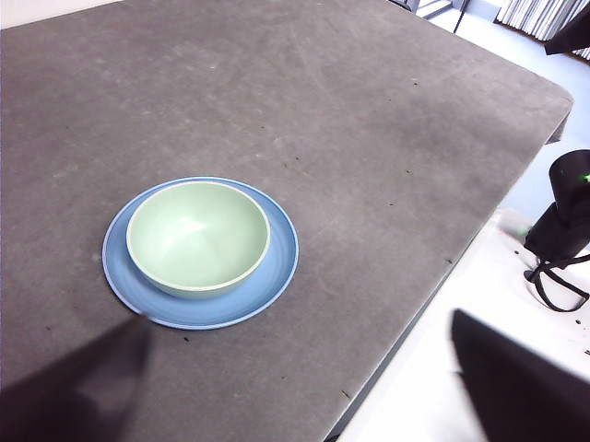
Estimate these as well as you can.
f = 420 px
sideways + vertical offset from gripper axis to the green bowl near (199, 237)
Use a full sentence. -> The sideways and vertical offset from the gripper's axis to the green bowl near (199, 237) is 0.118 m left and 0.112 m down.
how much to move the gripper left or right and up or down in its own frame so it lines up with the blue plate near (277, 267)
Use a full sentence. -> In gripper coordinates, pointing the fingers straight at the blue plate near (277, 267) calls for a shift of 0.029 m left and 0.138 m down.
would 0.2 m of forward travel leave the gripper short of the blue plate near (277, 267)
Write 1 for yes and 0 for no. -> 1
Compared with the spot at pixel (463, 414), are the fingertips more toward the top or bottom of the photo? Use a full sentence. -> The fingertips are nearer the top of the photo than the spot at pixel (463, 414).
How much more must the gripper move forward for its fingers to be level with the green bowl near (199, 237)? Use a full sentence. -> Only counting the approach direction, the green bowl near (199, 237) is forward of the fingertip plane by 0.335 m.
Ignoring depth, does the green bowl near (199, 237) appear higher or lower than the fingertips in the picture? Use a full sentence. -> In the picture, the green bowl near (199, 237) appears higher than the fingertips.
